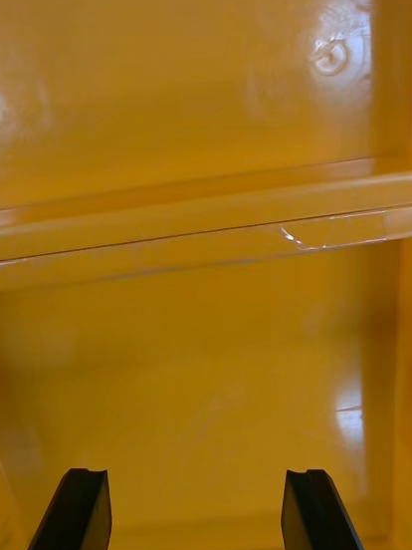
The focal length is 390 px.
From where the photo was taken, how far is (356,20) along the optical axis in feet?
0.716

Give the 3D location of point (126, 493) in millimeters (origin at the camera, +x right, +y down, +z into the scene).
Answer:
(-63, 173, 302)

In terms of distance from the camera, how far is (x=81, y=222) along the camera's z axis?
180 millimetres

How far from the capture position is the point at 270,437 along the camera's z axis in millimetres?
292

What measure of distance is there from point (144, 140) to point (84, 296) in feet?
0.344

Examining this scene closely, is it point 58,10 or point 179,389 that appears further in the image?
point 179,389

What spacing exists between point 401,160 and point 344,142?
0.112 ft

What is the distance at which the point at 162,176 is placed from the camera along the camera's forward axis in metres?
0.237

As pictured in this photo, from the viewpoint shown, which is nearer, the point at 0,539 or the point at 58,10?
the point at 58,10

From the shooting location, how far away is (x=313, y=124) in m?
0.232

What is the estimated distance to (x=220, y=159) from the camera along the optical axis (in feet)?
0.773

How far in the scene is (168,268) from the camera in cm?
19.0

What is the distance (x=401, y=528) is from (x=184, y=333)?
0.240 m

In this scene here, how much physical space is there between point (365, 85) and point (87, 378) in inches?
10.05

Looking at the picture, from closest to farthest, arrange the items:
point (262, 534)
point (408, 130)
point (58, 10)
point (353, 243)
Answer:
point (353, 243) → point (58, 10) → point (408, 130) → point (262, 534)

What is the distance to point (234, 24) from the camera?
8.51 inches

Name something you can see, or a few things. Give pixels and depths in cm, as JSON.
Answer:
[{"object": "yellow bin", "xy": [208, 93], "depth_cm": 22.5}]

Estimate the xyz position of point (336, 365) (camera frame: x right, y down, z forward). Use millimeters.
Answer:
(93, 64, 277)
